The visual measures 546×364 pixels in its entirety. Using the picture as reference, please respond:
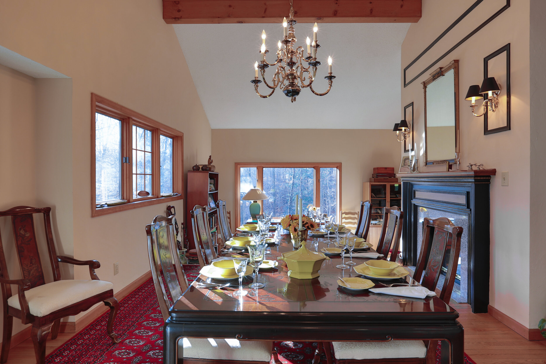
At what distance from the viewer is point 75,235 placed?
8.74 feet

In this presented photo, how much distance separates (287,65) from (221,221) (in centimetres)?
169

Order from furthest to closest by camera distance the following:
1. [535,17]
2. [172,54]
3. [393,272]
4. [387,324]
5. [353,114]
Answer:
1. [353,114]
2. [172,54]
3. [535,17]
4. [393,272]
5. [387,324]

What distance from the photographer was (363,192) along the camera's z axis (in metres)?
6.93

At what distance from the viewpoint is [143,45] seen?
3861mm

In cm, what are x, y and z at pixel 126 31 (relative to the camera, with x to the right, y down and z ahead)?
(-150, -155, 348)

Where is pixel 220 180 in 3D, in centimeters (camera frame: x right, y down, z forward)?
(-109, -3, 707)

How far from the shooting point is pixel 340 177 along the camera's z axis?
6.98 m

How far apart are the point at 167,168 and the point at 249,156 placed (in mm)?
2355

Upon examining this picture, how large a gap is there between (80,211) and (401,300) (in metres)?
2.47

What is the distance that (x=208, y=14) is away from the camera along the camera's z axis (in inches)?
171

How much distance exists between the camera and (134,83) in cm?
363

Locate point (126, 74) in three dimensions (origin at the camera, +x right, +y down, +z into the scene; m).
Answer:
(-1.50, -1.10, 3.45)

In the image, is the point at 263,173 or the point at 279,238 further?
the point at 263,173

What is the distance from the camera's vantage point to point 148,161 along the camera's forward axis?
14.4 feet

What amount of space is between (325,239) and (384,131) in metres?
4.67

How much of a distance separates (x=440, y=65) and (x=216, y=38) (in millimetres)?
3054

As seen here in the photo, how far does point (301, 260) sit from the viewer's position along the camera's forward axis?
5.90 feet

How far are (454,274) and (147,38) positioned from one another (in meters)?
3.94

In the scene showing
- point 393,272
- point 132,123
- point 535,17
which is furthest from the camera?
point 132,123

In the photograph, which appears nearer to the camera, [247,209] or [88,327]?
[88,327]

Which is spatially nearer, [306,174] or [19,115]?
[19,115]

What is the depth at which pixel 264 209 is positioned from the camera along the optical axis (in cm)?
733
